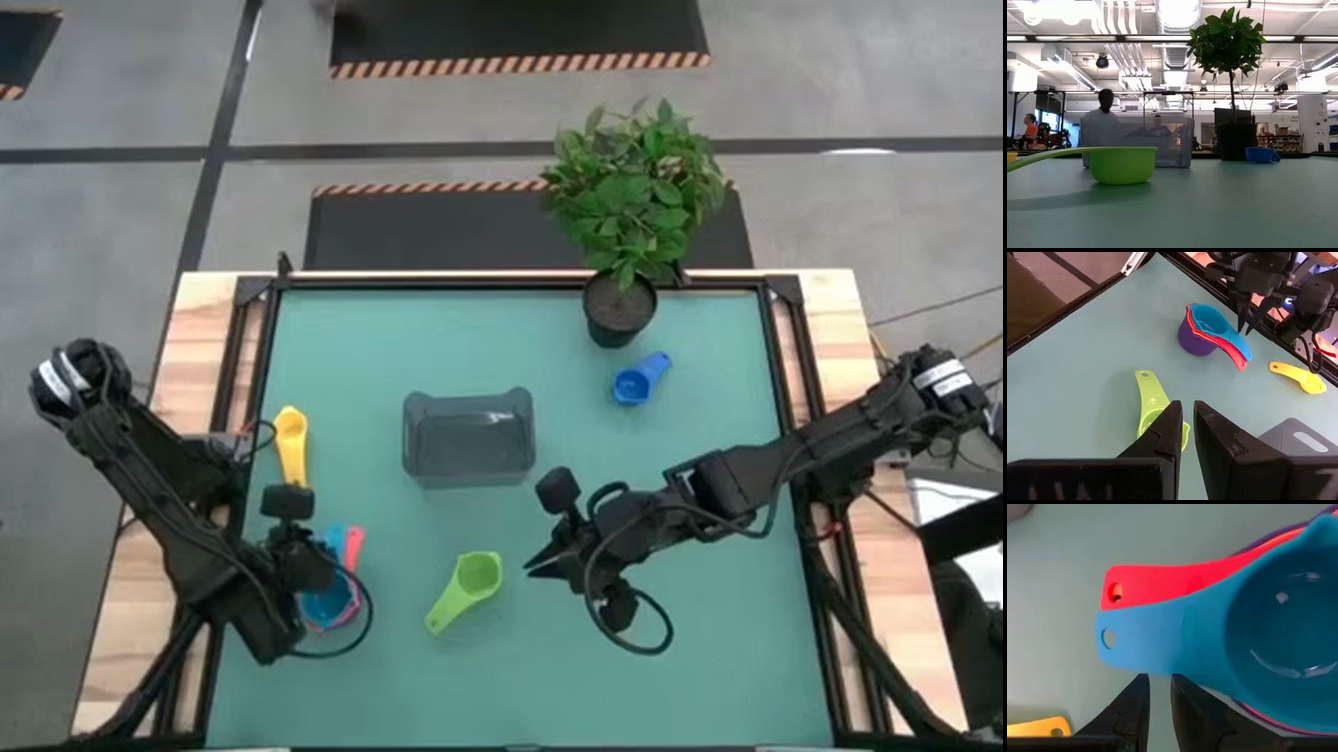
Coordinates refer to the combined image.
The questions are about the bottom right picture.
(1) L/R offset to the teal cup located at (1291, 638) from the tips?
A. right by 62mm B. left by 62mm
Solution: A. right by 62mm
